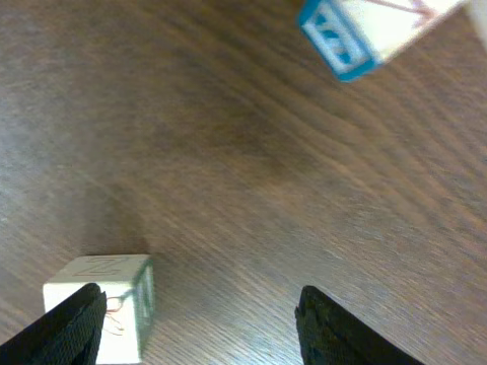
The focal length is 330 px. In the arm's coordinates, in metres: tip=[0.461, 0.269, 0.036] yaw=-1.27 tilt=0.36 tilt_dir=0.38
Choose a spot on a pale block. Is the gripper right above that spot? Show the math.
Pale block: pixel (122, 272)
Going straight down, the gripper lands at: (202, 257)
Error right in the picture ≈ -0.029 m
Error up in the picture ≈ 0.000 m
Picture right, in the arm's axes = (cos(yaw), sin(yaw)) = (cos(-1.27), sin(-1.27)) = (0.296, -0.955)
Picture up, in the arm's axes = (-sin(yaw), cos(yaw)) = (0.955, 0.296)
Move = error right × picture right + error up × picture up = -0.029 × (0.296, -0.955) + 0.000 × (0.955, 0.296) = (-0.009, 0.028) m
Goal = tip + move = (0.461, 0.269) + (-0.009, 0.028) = (0.452, 0.297) m
Distance to move = √((-0.009)² + 0.028²) = 0.029 m
Lined up (within 0.02 m)? 0.029 ≥ 0.02, so no
